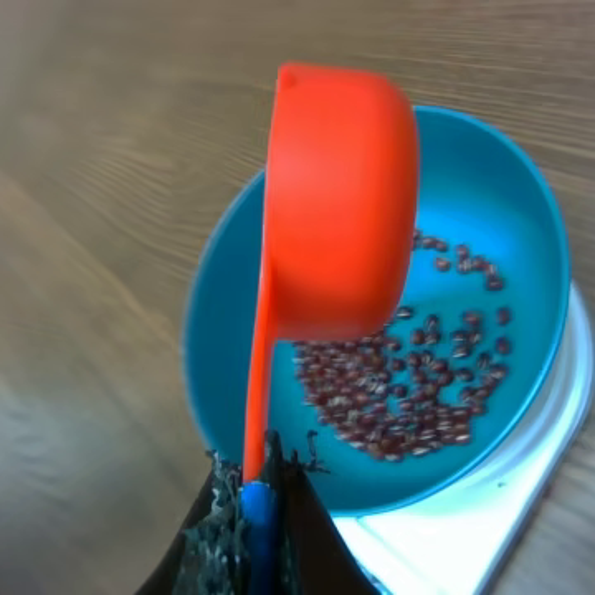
To grasp the orange scoop, the jaws have to slide right.
The side offset from the fingertips to the blue bowl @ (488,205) works out to 9.2 centimetres to the right.
The approach depth from the fingertips to the blue bowl is about 15.5 centimetres.
